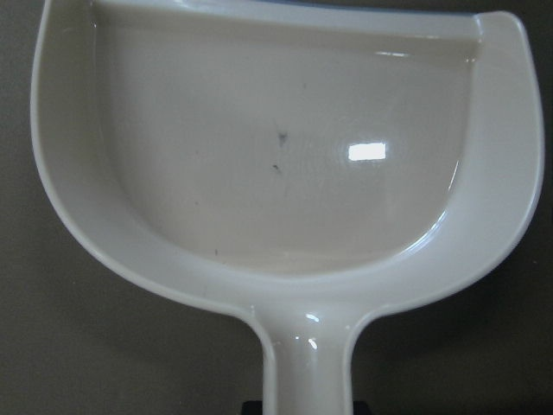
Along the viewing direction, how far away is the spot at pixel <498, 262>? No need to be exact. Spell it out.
eight inches
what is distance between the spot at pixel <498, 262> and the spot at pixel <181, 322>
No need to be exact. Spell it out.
six inches
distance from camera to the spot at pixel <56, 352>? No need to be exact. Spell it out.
eight inches
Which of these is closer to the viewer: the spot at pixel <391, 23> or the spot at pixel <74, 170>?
the spot at pixel <74, 170>
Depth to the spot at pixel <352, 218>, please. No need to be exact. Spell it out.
eight inches
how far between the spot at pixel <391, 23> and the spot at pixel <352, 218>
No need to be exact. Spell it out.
four inches
